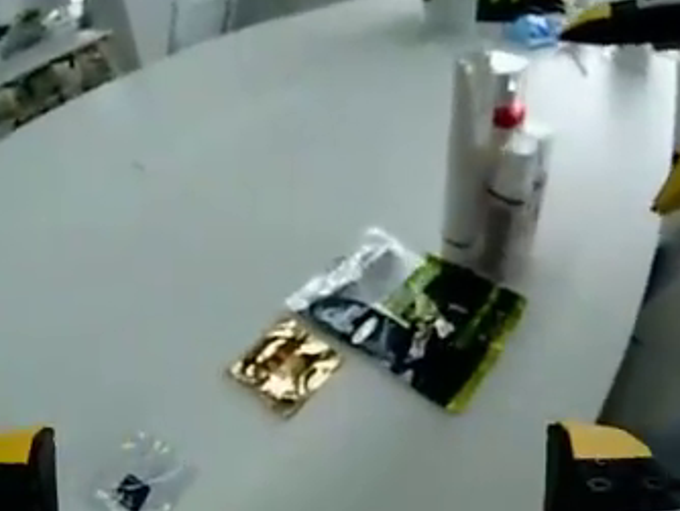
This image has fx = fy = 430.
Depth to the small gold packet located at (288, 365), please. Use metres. 0.304 metres
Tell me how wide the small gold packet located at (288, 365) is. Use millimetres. 60 millimetres
